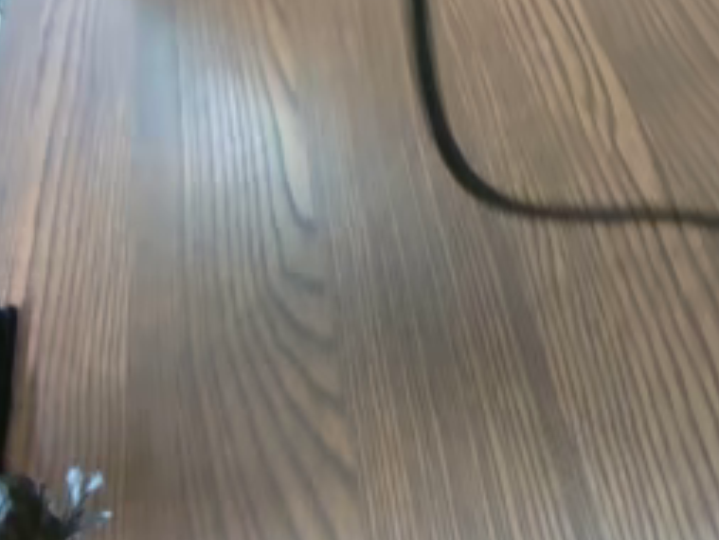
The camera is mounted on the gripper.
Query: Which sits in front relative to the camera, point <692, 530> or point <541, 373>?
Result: Point <692, 530>, I think.
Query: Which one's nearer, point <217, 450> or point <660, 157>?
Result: Looks like point <660, 157>.
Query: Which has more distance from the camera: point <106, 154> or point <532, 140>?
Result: Point <106, 154> lies farther out.
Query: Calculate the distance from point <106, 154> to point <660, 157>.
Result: I'd say 37 cm.
